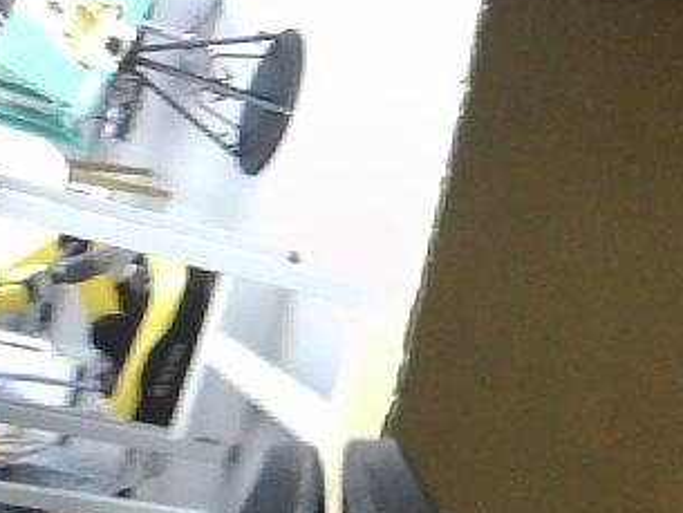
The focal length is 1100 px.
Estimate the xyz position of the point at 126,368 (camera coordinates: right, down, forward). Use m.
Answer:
(-0.567, 0.296, 2.918)

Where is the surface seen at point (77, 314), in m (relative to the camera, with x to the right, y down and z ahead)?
(-0.867, 0.191, 3.623)

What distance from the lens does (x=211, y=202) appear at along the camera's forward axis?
3.302 metres

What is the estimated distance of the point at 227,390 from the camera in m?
2.935

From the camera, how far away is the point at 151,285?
2.949 meters

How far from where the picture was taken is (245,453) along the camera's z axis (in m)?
2.735

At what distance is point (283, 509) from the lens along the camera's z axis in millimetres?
99

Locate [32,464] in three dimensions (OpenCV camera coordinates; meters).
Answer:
(-0.840, 0.567, 3.019)

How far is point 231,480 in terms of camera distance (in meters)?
2.757

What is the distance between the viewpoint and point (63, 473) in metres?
3.061

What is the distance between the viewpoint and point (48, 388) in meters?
3.572

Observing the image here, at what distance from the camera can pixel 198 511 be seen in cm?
286.5
